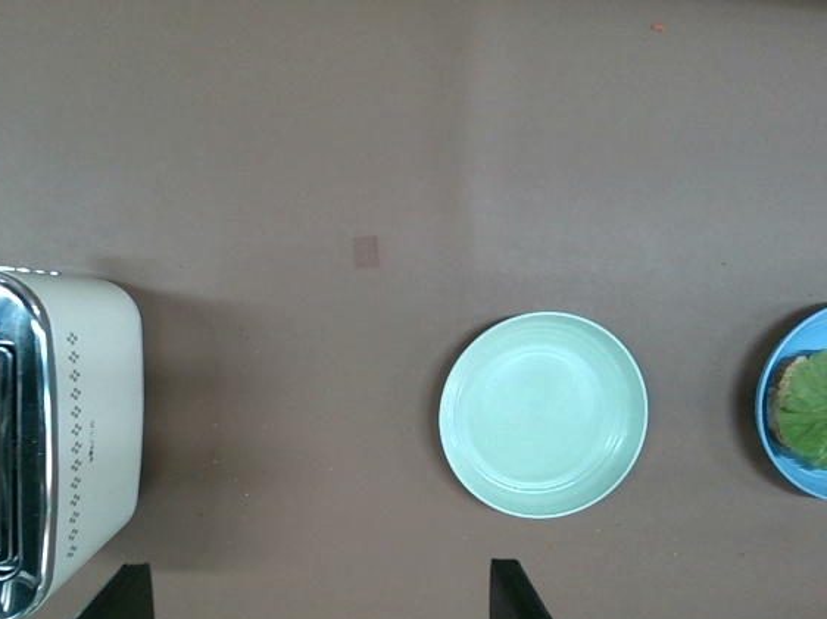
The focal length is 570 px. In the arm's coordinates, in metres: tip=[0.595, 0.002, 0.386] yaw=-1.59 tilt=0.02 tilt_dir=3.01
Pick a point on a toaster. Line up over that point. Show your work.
Toaster: pixel (78, 427)
Where the gripper would land: (351, 379)
Error right in the image ≈ -0.195 m
Error up in the image ≈ -0.011 m
Image right, in the arm's axes = (cos(yaw), sin(yaw)) = (cos(-1.59), sin(-1.59)) = (-0.019, -1.000)
Image up, in the arm's axes = (-sin(yaw), cos(yaw)) = (1.000, -0.019)
Move = error right * image right + error up * image up = -0.195 * (-0.019, -1.000) + (-0.011) * (1.000, -0.019) = (-0.007, 0.195) m
New position = tip + move = (0.595, 0.002) + (-0.007, 0.195) = (0.588, 0.197) m
Distance to move = sqrt((-0.007)^2 + 0.195^2) = 0.195 m
Already lined up (within 0.02 m)? 0.195 >= 0.02, so no
